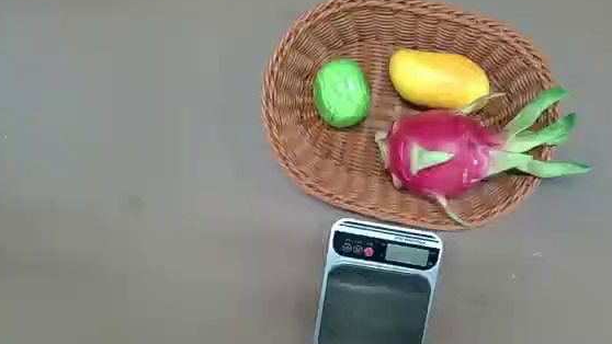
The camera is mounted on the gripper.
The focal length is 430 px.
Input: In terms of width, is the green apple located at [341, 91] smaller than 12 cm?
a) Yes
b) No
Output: a
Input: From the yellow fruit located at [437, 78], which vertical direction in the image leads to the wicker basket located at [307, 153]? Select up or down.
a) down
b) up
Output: a
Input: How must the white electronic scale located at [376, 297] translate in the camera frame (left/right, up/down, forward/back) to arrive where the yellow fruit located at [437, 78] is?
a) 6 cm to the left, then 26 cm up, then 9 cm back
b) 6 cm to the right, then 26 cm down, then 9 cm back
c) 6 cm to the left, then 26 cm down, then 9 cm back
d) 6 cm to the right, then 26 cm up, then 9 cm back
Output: d
